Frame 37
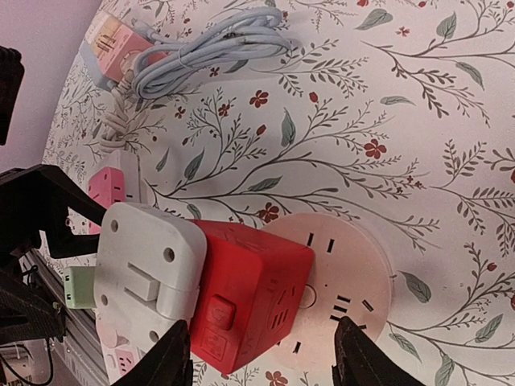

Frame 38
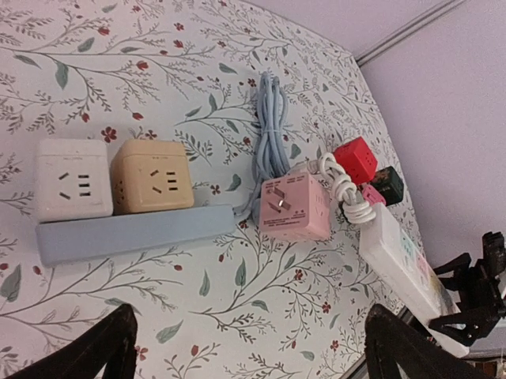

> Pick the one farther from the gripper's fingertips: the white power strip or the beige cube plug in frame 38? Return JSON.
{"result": "white power strip"}
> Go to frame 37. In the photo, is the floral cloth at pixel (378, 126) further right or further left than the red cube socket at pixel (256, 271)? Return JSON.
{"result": "right"}
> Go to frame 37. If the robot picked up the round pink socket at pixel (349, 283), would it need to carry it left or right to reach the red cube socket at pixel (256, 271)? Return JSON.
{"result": "left"}
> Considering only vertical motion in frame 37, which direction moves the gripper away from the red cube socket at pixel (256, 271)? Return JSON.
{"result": "down"}
